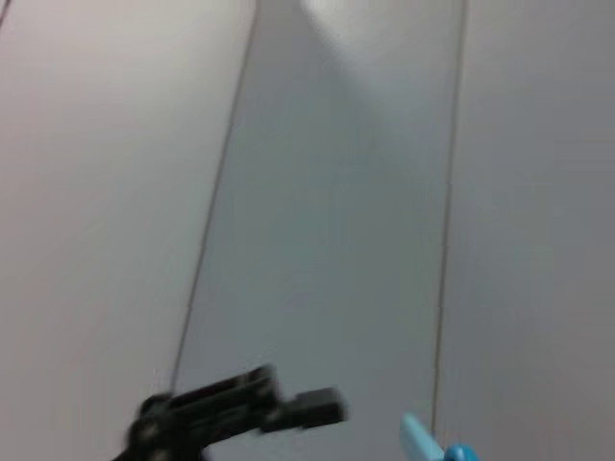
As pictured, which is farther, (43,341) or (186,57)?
(186,57)

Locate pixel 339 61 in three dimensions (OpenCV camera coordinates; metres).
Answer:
(0.036, -0.240, 0.825)

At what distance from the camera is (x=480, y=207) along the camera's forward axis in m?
0.60

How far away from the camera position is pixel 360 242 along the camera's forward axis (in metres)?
0.69

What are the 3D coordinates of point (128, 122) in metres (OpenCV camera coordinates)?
(-0.261, -0.154, 0.825)

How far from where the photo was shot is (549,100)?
1.941ft

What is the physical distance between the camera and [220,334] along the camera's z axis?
0.80 meters

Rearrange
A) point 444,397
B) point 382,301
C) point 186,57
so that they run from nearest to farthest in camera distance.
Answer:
point 444,397
point 382,301
point 186,57

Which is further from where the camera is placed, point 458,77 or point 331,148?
point 331,148

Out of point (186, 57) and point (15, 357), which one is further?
point (186, 57)

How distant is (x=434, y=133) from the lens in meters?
0.67

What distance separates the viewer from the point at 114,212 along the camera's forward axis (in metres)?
0.80

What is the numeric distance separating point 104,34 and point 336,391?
0.58 m

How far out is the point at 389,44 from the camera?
2.527 ft

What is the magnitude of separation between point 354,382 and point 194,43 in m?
0.59

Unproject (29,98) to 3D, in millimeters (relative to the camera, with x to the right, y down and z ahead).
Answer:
(-355, -166, 734)

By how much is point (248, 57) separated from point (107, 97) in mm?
273

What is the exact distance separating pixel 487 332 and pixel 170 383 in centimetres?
47.4

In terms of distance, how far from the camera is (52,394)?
2.365 feet

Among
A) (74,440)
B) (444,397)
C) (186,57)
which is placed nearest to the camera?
(444,397)

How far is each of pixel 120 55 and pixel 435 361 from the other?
60.0 cm

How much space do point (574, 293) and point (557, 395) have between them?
3.48 inches

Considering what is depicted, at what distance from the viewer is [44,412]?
2.338 feet
